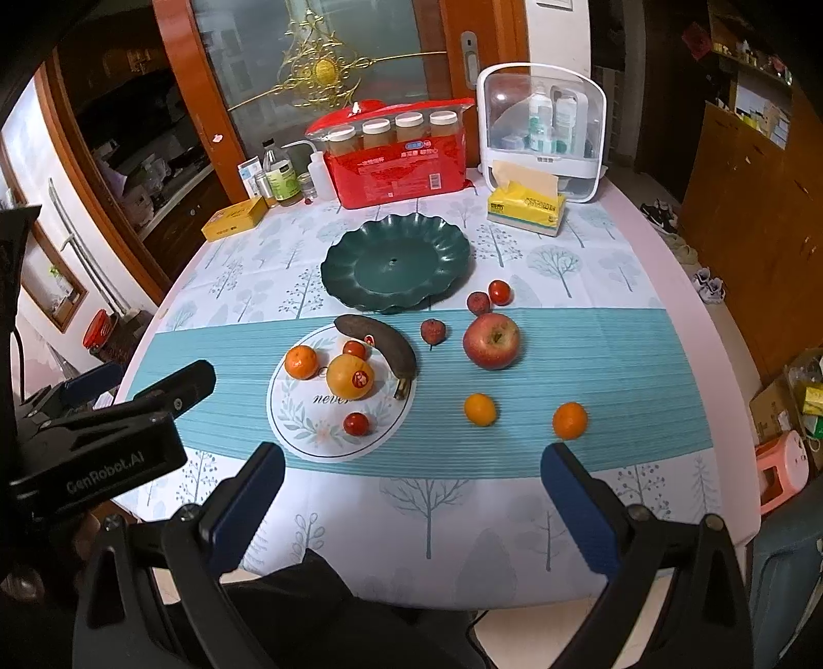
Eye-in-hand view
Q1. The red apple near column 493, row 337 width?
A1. 6.1 centimetres

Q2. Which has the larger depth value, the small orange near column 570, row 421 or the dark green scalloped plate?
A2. the dark green scalloped plate

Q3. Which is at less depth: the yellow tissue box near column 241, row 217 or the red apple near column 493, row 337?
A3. the red apple

